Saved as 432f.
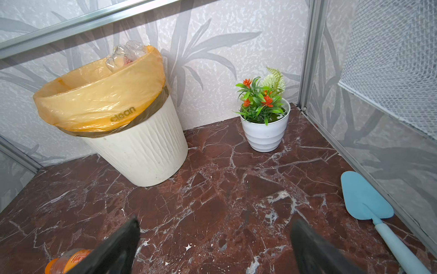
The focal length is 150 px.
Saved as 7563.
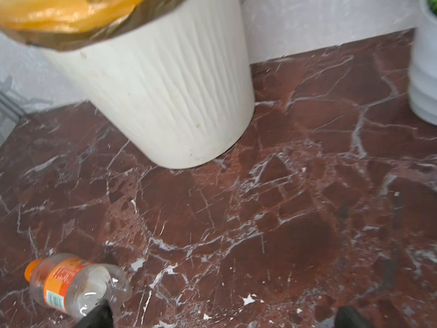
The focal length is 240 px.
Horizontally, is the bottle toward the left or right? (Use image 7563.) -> left
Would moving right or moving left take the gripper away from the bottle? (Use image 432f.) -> right
